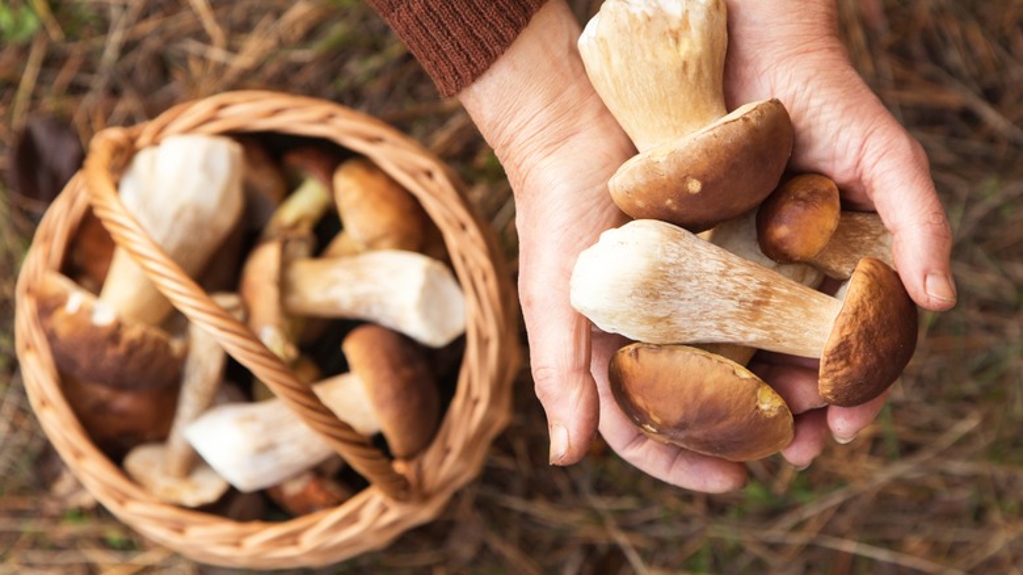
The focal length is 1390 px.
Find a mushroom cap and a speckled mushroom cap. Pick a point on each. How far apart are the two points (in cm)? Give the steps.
Mushroom cap: pixel (708, 170), depth ≈ 50.4 cm
Speckled mushroom cap: pixel (699, 402), depth ≈ 50.6 cm
Offset in the image plane ≈ 8.4 cm
Depth offset = 50.6 - 50.4 = 0.2 cm
Distance = √(offset in the image plane² + depth offset²) = √(8.4² + 0.2²) = 8.4 cm
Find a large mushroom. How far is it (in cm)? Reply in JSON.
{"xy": [746, 307], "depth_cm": 52.7}
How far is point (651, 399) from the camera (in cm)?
51.3
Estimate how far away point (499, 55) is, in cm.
59.8
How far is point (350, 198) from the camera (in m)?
0.67
